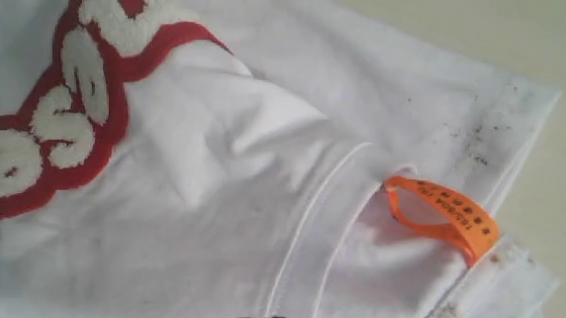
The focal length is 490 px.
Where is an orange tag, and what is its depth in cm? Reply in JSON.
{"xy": [471, 230], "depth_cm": 18.2}
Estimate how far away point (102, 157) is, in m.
0.255
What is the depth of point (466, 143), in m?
0.224
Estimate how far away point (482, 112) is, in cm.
22.4
